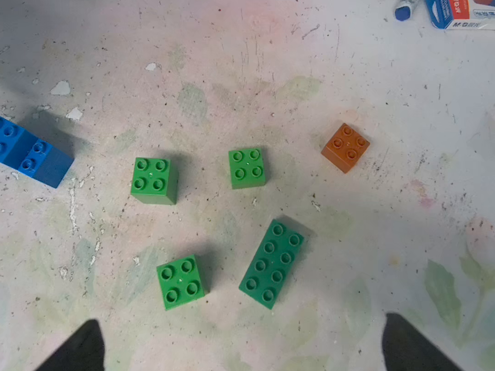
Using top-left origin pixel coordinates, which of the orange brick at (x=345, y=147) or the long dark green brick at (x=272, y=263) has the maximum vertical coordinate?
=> the long dark green brick
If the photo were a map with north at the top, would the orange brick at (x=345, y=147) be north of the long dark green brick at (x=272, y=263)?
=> yes
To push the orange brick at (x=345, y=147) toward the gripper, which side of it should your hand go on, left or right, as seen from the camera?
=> right
